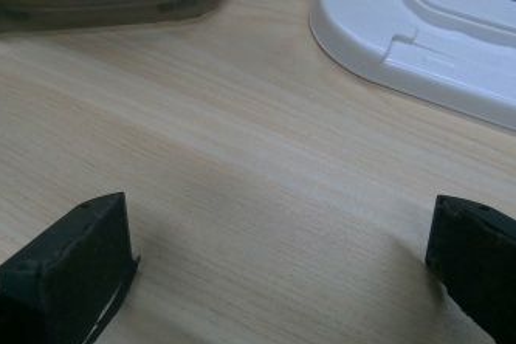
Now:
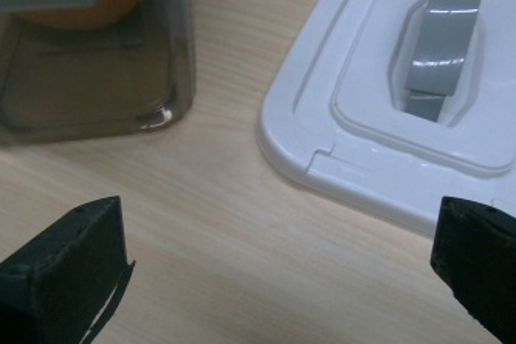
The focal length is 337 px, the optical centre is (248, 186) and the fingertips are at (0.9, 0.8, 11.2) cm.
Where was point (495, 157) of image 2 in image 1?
out of view
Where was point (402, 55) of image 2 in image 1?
out of view
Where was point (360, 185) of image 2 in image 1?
[453, 77]
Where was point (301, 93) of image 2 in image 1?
out of view
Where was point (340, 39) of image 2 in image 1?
out of view
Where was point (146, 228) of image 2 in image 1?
[175, 126]
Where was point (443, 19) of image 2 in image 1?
out of view
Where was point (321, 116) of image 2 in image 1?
[396, 1]
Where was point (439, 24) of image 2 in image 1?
out of view
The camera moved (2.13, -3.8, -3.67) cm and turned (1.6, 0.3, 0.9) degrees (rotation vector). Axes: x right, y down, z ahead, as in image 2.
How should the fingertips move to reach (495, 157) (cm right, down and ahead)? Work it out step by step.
Same point in image 1: out of view, so can't triangulate
Depth by eye ≈ 17.4 cm
Right of the camera = (x - centre x) · depth / focal length = (495 - 248) · 17.4 / 337 = 12.8 cm
Down from the camera = (y - centre y) · depth / focal length = (157 - 186) · 17.4 / 337 = -1.5 cm
From the fingertips = (right, down, depth) - fingertips = (12.8, -1.5, 17.4) - (0.9, 0.8, 11.2) = (11.9, -2.3, 6.2) cm
If I closed now, would that point be between the fingertips? no
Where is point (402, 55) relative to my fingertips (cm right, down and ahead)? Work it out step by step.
Same point in image 1: out of view, so can't triangulate
Depth by eye ≈ 20.6 cm
Right of the camera = (x - centre x) · depth / focal length = (402 - 248) · 20.6 / 337 = 9.4 cm
Down from the camera = (y - centre y) · depth / focal length = (55 - 186) · 20.6 / 337 = -8.0 cm
From the fingertips = (right, down, depth) - fingertips = (9.4, -8.0, 20.6) - (0.9, 0.8, 11.2) = (8.5, -8.8, 9.4) cm
If I closed now, would that point be between the fingertips? no
